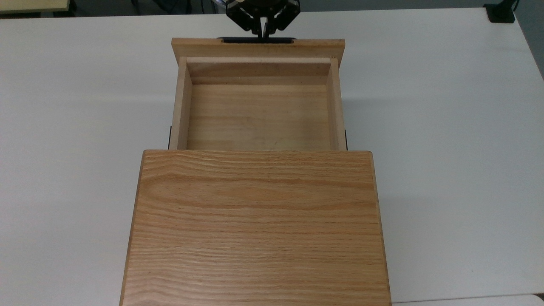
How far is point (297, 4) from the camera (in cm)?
65.2
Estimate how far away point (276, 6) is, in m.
0.64
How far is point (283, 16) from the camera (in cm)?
69.1
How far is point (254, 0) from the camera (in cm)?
59.6
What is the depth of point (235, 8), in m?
0.65
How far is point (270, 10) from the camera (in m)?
0.64
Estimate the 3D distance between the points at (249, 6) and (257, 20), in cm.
3.1
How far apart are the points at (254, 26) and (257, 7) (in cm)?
5.3
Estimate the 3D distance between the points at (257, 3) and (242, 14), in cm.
7.8
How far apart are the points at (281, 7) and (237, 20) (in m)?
0.08
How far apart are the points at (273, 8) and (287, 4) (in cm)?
3.0
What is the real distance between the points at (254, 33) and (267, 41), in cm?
3.2
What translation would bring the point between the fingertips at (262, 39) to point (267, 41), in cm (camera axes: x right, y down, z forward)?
1.0, 0.7, -1.1
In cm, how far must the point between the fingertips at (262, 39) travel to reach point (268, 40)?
1.9
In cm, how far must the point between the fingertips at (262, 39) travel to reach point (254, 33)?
3.3
